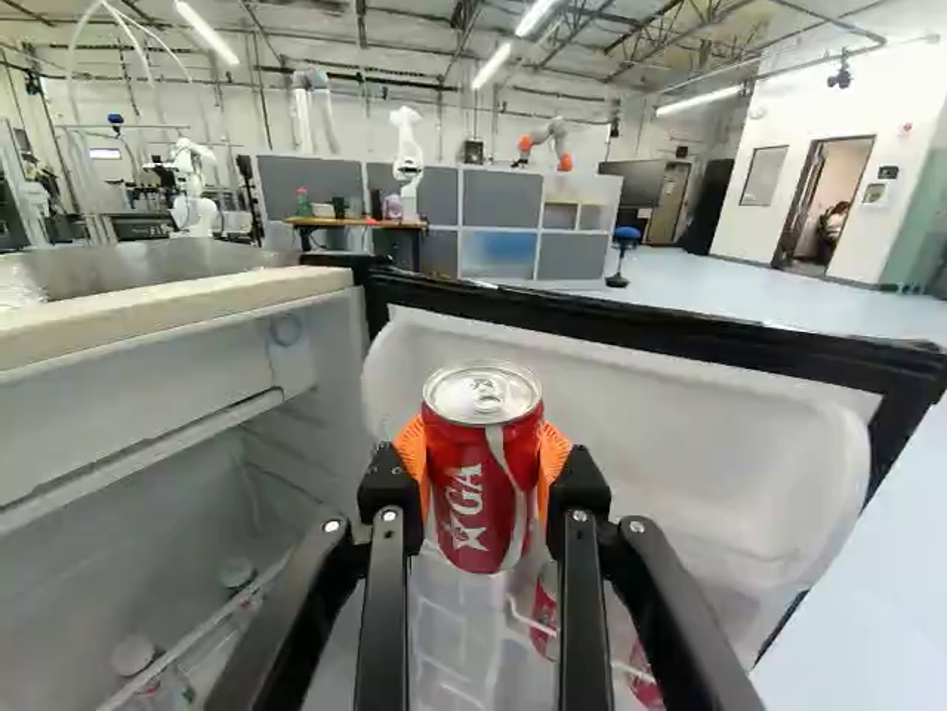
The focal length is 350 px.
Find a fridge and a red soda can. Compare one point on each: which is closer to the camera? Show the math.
Fridge: pixel (201, 391), depth ≈ 34.7 cm
Red soda can: pixel (481, 411), depth ≈ 16.2 cm
Compare the depths: 16.2 < 34.7
Answer: red soda can
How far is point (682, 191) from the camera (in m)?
7.498
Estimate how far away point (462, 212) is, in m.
3.428
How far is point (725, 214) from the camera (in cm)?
737.2
